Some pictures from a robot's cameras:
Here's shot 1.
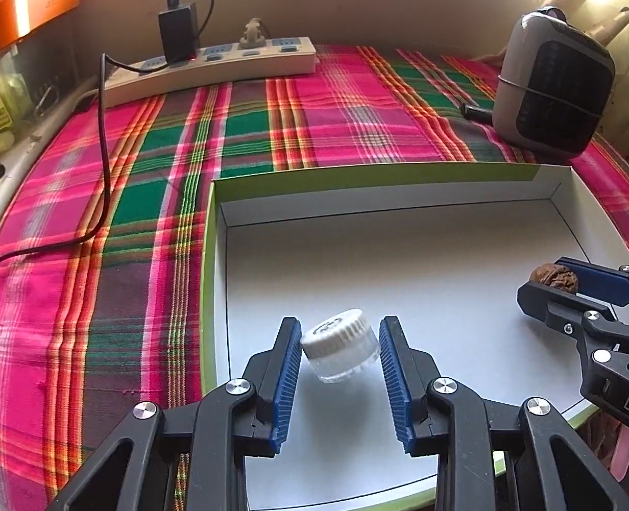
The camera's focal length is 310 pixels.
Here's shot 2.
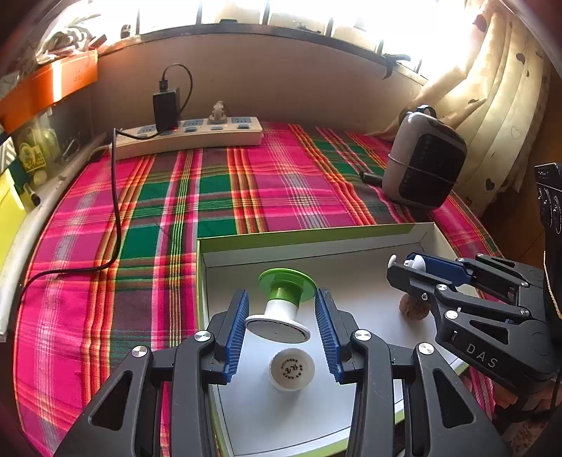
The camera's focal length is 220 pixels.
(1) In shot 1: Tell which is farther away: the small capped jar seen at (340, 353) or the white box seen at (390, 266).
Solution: white box
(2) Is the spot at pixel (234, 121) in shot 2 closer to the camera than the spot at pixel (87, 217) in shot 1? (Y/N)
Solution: N
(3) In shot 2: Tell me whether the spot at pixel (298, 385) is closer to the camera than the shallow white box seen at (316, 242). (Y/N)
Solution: Y
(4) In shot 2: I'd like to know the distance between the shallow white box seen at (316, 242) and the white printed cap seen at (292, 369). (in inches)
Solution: 3.9
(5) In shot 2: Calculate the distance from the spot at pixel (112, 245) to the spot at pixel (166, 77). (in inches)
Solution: 14.6
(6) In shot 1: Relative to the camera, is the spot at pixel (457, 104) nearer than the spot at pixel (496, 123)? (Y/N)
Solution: N
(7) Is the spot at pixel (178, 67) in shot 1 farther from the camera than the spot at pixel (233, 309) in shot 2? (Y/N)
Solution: Y
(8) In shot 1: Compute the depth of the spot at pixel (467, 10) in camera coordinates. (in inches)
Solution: 13.7
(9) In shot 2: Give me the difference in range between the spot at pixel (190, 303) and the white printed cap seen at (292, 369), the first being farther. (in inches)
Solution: 1.4
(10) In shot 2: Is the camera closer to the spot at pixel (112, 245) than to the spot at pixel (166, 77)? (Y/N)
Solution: Y
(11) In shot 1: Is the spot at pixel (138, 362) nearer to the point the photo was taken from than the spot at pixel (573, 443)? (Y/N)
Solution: N
